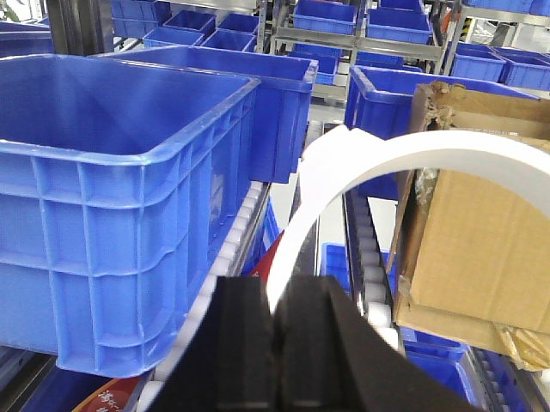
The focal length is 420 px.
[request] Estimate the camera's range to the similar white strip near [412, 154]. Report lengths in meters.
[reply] 0.116
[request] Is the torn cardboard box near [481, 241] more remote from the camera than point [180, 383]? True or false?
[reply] true
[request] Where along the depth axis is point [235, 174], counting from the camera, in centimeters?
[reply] 53.0
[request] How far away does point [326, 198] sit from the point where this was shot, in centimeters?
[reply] 12.3
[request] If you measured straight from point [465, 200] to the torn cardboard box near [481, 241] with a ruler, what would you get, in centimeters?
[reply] 3.8
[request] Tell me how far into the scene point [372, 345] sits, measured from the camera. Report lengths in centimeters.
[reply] 8.2
